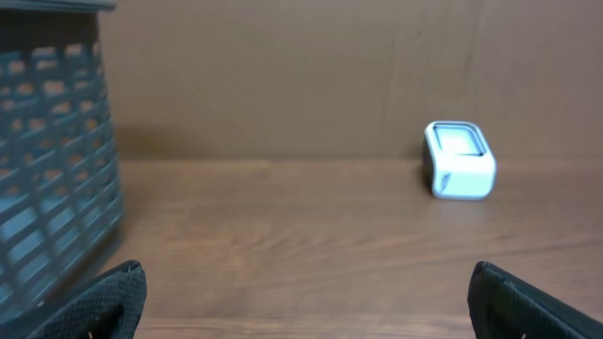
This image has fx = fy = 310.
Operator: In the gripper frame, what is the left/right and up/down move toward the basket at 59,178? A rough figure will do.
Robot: left by 22 centimeters, down by 5 centimeters
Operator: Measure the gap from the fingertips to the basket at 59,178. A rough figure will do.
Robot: 28 centimeters
